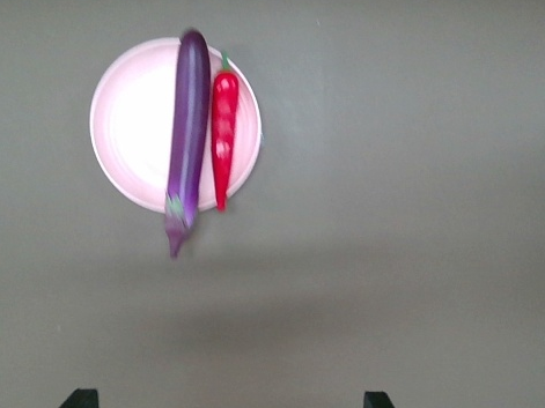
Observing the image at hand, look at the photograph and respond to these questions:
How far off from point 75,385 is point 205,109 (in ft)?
1.282

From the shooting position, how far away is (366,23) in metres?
0.554

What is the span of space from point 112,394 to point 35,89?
1.297 feet

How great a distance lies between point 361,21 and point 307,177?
0.198 metres

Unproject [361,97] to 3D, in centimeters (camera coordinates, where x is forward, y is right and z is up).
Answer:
(55.9, 10.8, 12.9)

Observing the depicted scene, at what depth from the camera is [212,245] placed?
1.837 feet

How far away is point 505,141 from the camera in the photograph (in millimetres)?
569

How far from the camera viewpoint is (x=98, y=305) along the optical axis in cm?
55.7

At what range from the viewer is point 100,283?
556mm

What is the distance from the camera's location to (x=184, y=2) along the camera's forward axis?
544mm

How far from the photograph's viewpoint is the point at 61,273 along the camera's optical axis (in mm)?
553

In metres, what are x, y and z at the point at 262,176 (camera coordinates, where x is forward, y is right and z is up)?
(0.559, -0.013, 0.034)

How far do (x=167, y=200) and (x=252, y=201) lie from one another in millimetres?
109

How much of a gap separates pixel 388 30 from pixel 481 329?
398 millimetres

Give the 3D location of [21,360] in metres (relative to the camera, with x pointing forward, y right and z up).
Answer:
(0.556, -0.324, -0.201)

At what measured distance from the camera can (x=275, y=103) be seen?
0.555 metres

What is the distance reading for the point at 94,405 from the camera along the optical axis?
0.462ft

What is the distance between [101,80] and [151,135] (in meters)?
0.089
